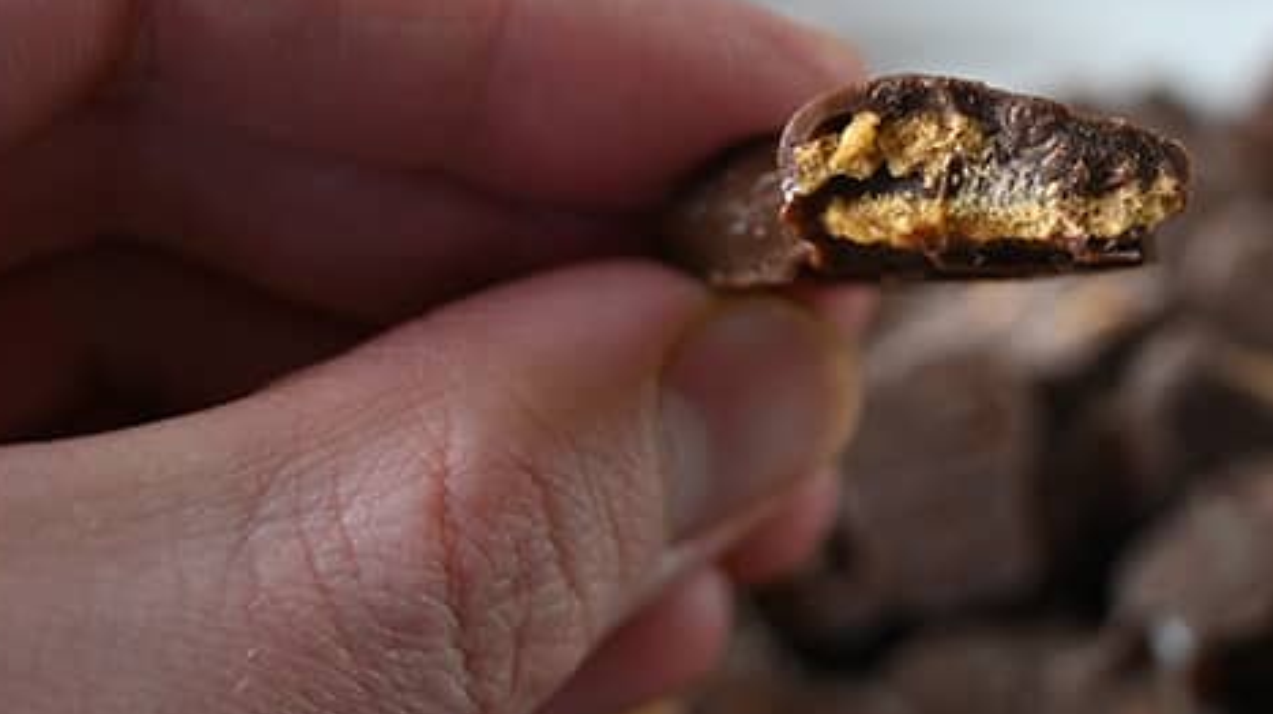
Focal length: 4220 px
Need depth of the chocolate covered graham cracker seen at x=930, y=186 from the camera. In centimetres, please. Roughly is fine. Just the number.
23

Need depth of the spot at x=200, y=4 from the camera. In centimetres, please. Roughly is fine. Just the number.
27

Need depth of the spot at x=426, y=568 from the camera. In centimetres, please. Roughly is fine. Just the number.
24

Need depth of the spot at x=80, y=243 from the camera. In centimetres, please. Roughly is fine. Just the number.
30

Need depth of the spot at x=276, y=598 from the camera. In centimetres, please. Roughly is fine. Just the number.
23

